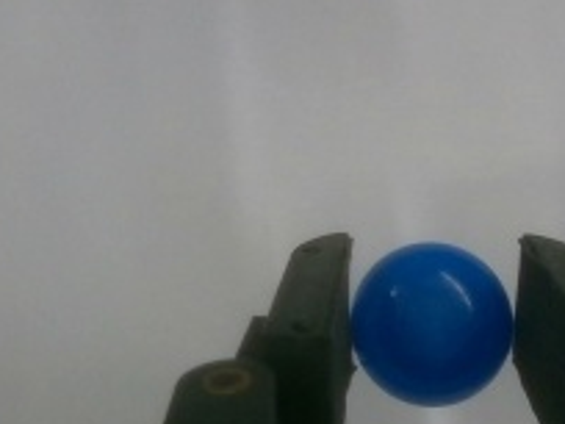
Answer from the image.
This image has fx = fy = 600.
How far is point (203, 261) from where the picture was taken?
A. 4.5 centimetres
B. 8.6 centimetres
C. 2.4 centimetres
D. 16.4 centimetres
D.

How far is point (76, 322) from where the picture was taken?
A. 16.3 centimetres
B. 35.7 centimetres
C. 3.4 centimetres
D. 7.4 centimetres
A.

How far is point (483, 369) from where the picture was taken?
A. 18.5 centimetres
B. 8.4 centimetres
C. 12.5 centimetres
B.

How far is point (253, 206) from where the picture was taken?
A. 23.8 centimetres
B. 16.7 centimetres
B.

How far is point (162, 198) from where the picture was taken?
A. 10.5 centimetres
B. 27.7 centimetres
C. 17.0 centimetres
C.

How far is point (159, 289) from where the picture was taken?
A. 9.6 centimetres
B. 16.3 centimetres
B.

